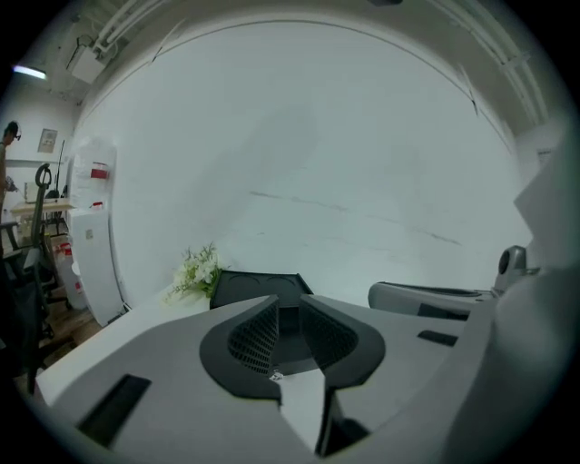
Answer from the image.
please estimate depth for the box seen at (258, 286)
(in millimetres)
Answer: About 319 mm
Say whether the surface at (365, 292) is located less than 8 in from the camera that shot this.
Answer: No
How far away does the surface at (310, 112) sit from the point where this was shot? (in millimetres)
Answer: About 362 mm
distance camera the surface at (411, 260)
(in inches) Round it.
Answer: About 16 in
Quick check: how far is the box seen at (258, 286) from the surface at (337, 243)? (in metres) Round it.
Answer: About 0.27 m
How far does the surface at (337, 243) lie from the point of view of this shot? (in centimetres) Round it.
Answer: About 42 cm
